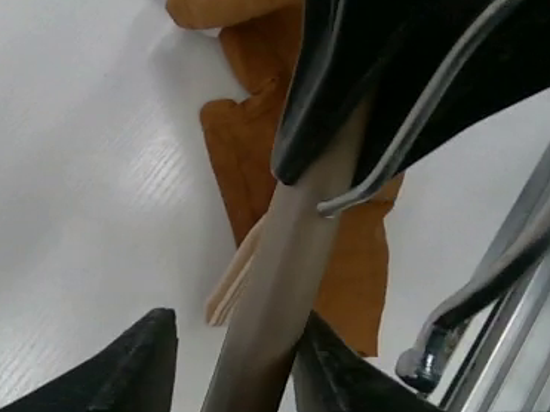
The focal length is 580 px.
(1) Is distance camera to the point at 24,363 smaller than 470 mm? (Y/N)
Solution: Y.
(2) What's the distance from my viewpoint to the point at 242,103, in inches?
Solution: 14.6 in.
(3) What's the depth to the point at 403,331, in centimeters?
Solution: 39.7 cm.
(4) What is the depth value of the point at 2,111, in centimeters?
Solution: 35.6 cm.
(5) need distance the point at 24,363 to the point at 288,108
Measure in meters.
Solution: 0.271 m.
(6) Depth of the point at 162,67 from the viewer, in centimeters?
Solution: 39.1 cm.
